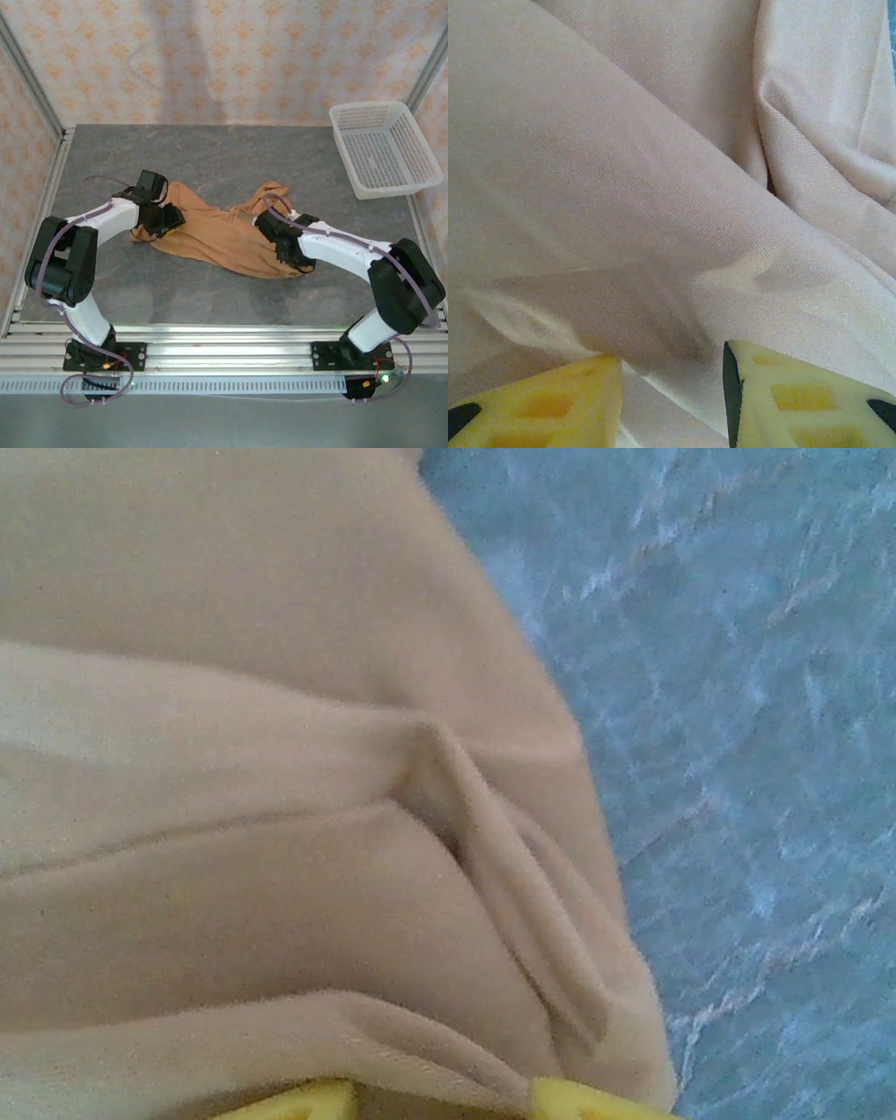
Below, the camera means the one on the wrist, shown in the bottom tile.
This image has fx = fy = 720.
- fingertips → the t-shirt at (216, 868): 44 mm
